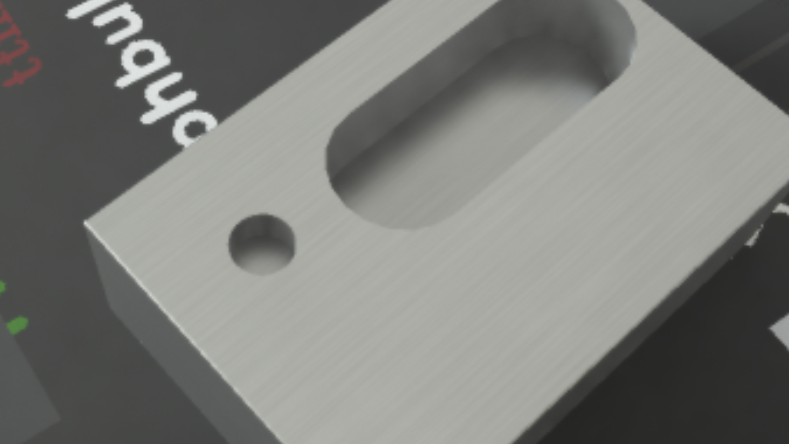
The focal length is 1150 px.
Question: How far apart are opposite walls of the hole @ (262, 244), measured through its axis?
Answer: around 16 mm

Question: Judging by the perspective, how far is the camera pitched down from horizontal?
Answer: around 62°

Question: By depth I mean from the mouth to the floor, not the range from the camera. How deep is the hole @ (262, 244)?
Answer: around 11 mm

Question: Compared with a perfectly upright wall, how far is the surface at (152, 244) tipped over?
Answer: around 90°

